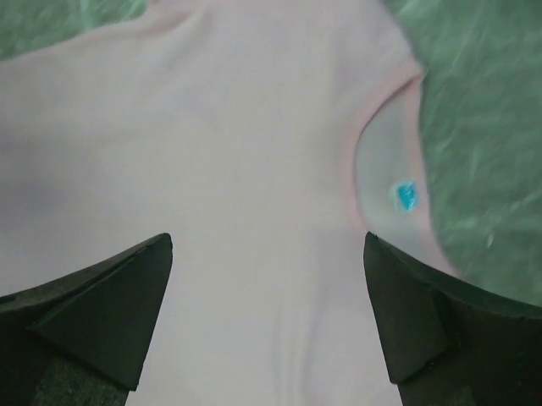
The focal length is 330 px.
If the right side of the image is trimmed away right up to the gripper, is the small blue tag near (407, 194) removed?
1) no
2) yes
2
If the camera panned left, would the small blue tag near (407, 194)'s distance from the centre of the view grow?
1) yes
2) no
1
